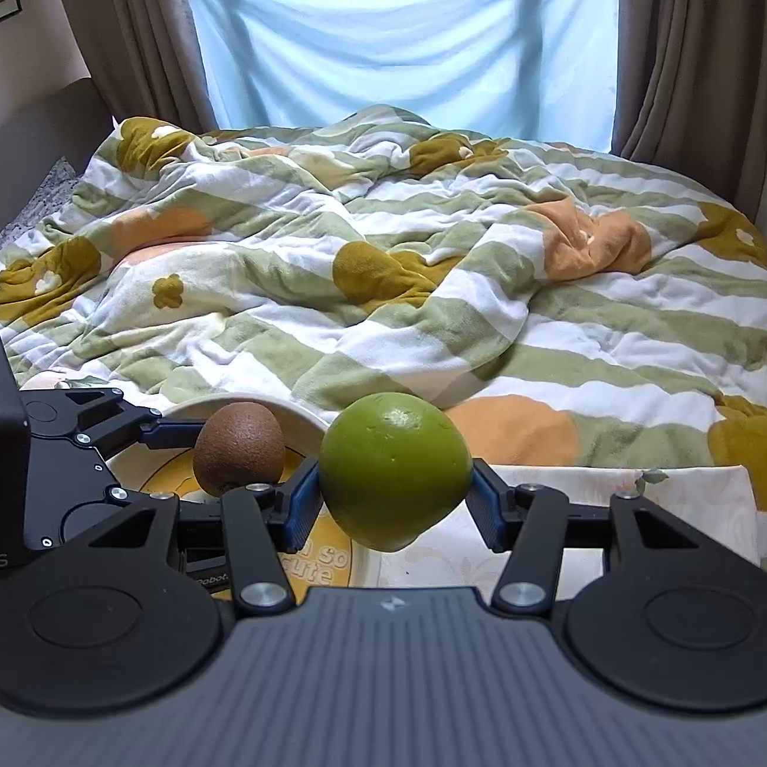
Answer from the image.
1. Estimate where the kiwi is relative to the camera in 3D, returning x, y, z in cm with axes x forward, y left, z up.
21.5, 7.8, -4.3
